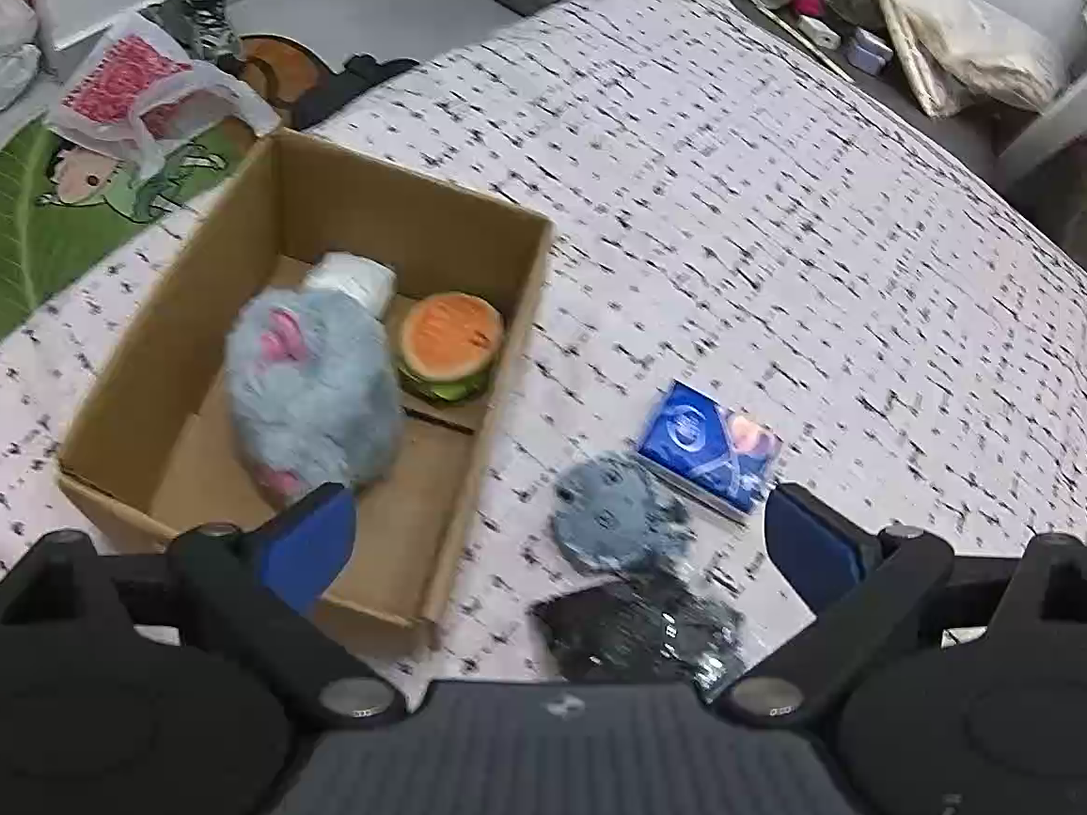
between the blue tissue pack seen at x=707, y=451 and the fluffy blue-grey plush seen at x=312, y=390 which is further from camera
The blue tissue pack
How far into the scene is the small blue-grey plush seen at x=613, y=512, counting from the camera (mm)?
332 millimetres
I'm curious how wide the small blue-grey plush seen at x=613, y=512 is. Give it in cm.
6.9 centimetres
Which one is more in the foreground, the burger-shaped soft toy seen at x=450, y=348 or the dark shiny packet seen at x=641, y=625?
The dark shiny packet
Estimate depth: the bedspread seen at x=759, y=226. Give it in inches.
19.9 inches
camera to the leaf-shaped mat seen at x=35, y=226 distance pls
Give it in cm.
82.9 centimetres
